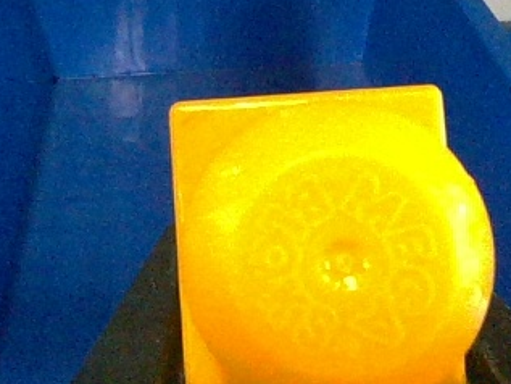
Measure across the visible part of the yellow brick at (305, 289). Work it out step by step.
Real span ≈ 3.2 cm
Edge pixels: (178, 297), (494, 278)
Span in pixels = √((494 - 178)² + (297 - 278)²) = 317 px
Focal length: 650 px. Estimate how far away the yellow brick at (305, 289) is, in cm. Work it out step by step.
Depth = focal length · real span / span in pixels = 650 · 3.2 / 317 = 6.6 cm
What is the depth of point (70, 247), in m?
0.49
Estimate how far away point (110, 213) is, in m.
0.52
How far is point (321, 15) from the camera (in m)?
0.61
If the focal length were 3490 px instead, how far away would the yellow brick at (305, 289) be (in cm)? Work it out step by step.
Depth = focal length · real span / span in pixels = 3490 · 3.2 / 317 = 35.2 cm
